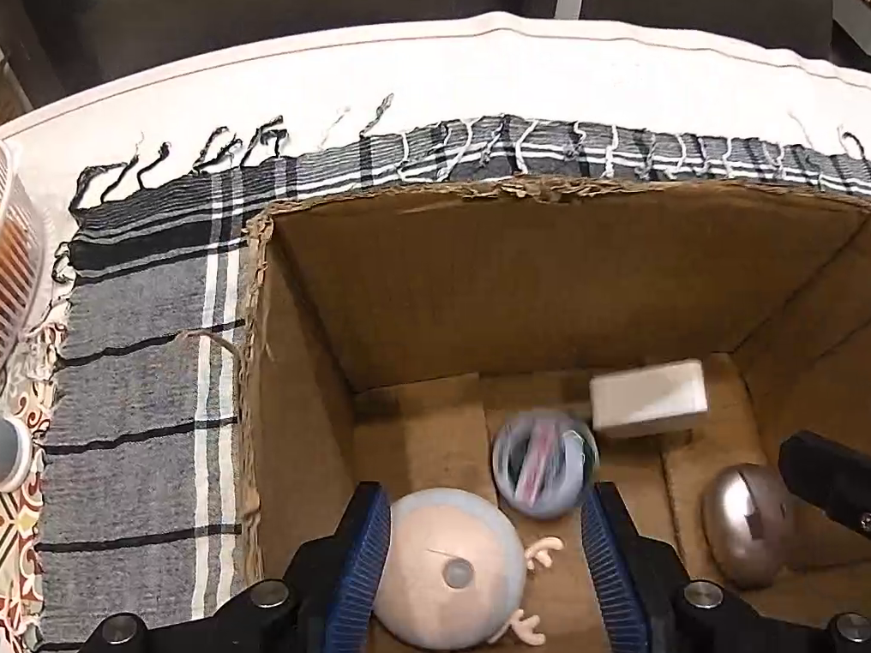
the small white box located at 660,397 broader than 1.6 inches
No.
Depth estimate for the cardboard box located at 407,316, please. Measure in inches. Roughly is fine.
About 8 inches.
